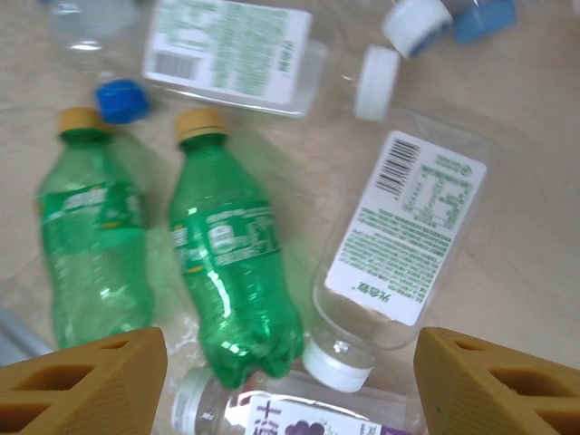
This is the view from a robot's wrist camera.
From the viewpoint of this shot, is the point at x=116, y=114 under 50 cm away? Return JSON.
=> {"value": true}
Give an estimate of the distance between the point at x=577, y=276 and the point at x=328, y=379. (in cm) A rough figure will do. Return JSON.
=> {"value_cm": 16}
What depth would a depth sensor at the camera report for the point at x=543, y=355 in cm? A rough figure will do. Return JSON.
=> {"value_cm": 21}
Camera-to-point at x=330, y=171 range in cm? A rough figure will do. Return JSON.
=> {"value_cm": 24}
the depth at the point at x=577, y=276 in cm? A rough figure will do. Return JSON.
=> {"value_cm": 21}
